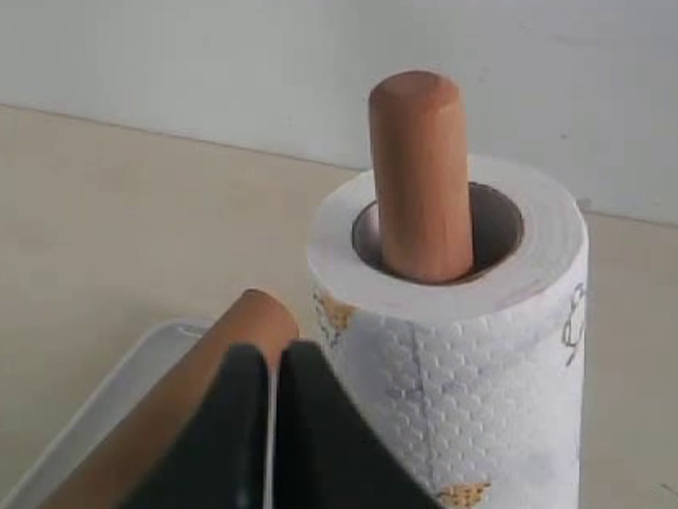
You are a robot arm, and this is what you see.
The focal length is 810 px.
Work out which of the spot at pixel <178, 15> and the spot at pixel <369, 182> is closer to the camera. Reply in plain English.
Pretty sure it's the spot at pixel <369, 182>.
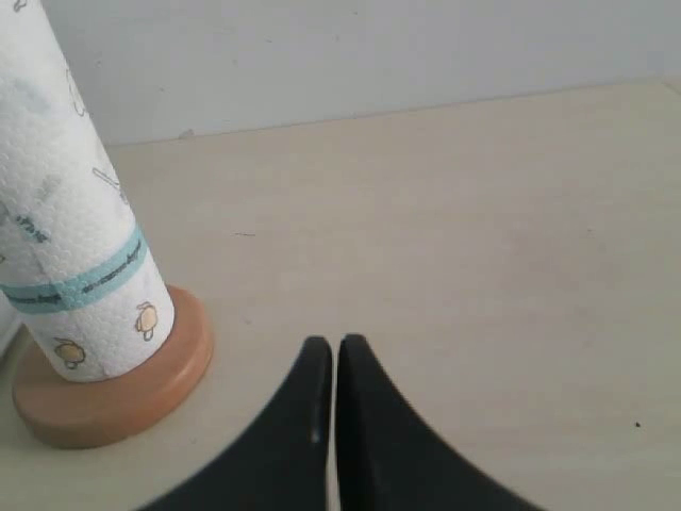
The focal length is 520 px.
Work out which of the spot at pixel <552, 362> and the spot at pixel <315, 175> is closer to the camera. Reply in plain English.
Pretty sure it's the spot at pixel <552, 362>.
